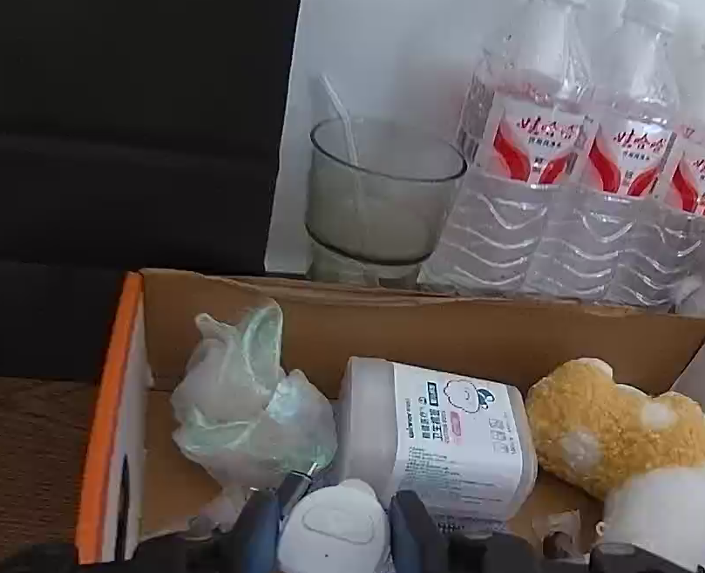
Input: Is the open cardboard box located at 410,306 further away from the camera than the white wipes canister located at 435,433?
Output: yes
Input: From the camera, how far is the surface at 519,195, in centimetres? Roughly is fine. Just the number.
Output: 36
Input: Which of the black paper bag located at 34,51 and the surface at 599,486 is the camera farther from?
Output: surface at 599,486
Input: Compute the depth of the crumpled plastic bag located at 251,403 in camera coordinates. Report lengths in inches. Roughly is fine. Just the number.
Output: 10
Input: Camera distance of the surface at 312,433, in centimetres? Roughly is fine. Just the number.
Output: 26
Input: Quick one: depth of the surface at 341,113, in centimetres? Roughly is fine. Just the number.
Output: 37
